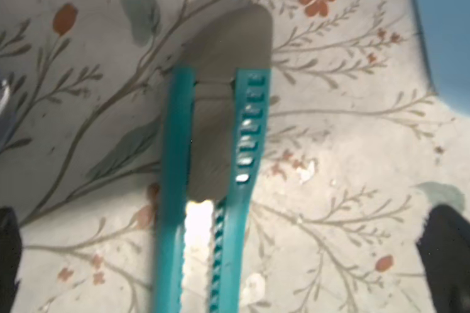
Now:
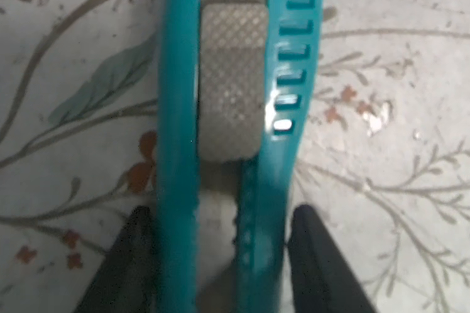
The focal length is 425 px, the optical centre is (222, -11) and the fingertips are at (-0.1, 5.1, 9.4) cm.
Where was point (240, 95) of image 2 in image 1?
[215, 159]
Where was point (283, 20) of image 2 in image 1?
[244, 109]
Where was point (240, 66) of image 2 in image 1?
[216, 140]
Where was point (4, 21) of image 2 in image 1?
[60, 108]
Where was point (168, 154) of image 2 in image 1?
[167, 201]
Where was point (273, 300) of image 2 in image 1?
[233, 303]
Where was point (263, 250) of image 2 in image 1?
[228, 266]
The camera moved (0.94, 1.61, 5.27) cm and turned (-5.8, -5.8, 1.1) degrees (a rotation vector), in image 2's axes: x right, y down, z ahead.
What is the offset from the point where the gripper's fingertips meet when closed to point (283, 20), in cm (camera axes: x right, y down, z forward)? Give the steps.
Match in image 1: (244, 109)
Lens distortion: small, but non-square pixels can throw off triangulation
Depth by eye ≈ 8.6 cm
Right of the camera = (x - centre x) · depth / focal length = (283 - 222) · 8.6 / 425 = 1.2 cm
Down from the camera = (y - centre y) · depth / focal length = (20 - (-11)) · 8.6 / 425 = 0.6 cm
From the fingertips = (right, down, depth) - fingertips = (1.2, 0.6, 8.6) - (-0.1, 5.1, 9.4) = (1.3, -4.5, -0.8) cm
Between the fingers? no
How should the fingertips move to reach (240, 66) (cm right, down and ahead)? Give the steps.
Match in image 1: (216, 140)
Lens distortion: small, but non-square pixels can throw off triangulation
Depth by eye ≈ 8.3 cm
Right of the camera = (x - centre x) · depth / focal length = (240 - 222) · 8.3 / 425 = 0.4 cm
Down from the camera = (y - centre y) · depth / focal length = (66 - (-11)) · 8.3 / 425 = 1.5 cm
From the fingertips = (right, down, depth) - fingertips = (0.4, 1.5, 8.3) - (-0.1, 5.1, 9.4) = (0.5, -3.6, -1.1) cm
Between the fingers? no
